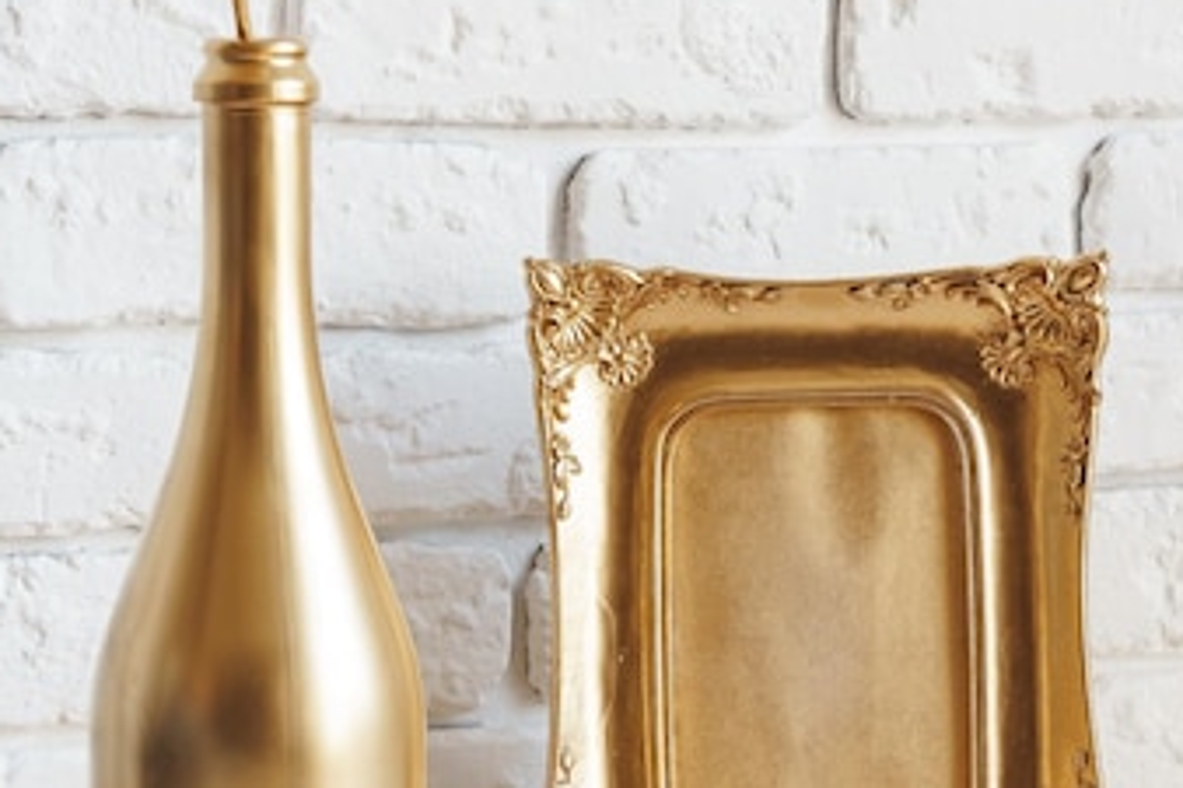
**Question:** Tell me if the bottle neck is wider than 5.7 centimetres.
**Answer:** no

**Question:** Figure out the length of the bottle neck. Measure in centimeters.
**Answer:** 8.7 centimetres

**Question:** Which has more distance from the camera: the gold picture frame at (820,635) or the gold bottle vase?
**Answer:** the gold picture frame

